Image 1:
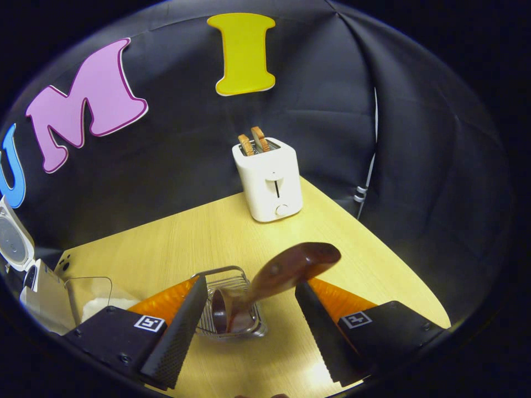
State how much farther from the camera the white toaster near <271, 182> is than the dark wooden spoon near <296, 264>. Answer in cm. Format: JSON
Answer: {"answer_cm": 23}
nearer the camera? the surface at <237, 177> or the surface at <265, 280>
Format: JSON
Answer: {"answer": "surface at <265, 280>"}
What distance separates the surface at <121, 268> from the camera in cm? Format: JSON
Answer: {"answer_cm": 32}
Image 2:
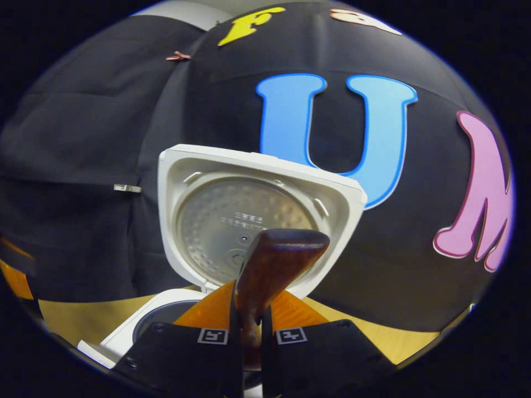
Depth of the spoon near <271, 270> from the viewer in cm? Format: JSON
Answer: {"answer_cm": 7}
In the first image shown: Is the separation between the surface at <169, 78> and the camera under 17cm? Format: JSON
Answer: {"answer": false}
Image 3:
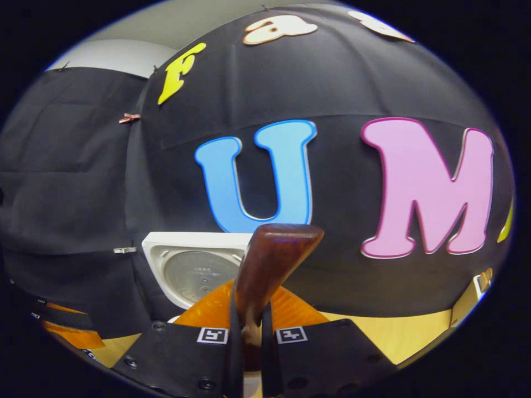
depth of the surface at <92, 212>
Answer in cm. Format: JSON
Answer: {"answer_cm": 54}
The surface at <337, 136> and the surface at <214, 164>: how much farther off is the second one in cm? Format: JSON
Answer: {"answer_cm": 16}
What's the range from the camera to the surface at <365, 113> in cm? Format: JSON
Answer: {"answer_cm": 27}
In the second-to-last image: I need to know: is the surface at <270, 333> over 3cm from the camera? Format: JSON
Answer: {"answer": true}
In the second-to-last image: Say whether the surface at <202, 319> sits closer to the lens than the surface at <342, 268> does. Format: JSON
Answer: {"answer": true}
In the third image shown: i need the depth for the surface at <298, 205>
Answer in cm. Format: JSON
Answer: {"answer_cm": 38}
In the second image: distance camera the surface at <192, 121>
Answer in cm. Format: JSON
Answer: {"answer_cm": 55}
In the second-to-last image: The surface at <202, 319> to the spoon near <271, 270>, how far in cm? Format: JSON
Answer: {"answer_cm": 6}
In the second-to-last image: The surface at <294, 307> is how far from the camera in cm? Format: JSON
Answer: {"answer_cm": 9}
